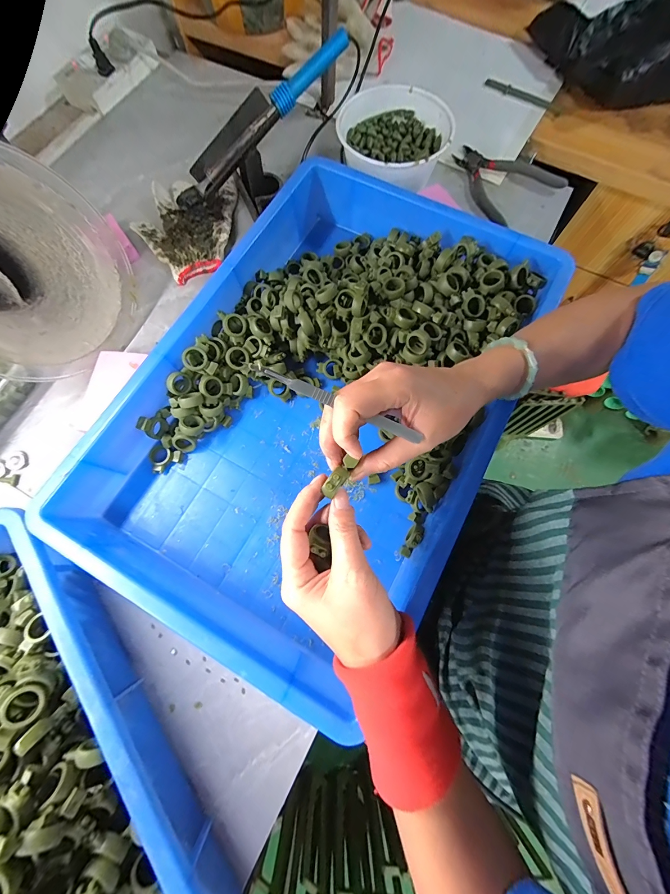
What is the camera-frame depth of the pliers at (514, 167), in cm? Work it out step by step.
Opposite edges: (458, 155), (506, 227)
True size across the line of sight ≈ 14.2 cm
Size in pixels = sqrt((506 - 458)^2 + (227 - 155)^2) = 87 px
Focal length ≈ 320 px
Depth = focal length * true size / size in pixels = 320 * 14.2 / 87 = 52.2 cm
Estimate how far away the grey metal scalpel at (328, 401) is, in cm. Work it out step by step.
Opposite edges: (251, 368), (422, 439)
True size across the line of sight ≈ 13.6 cm
Size in pixels = sqrt((422 - 251)^2 + (439 - 368)^2) = 185 px
Depth = focal length * true size / size in pixels = 320 * 13.6 / 185 = 23.5 cm
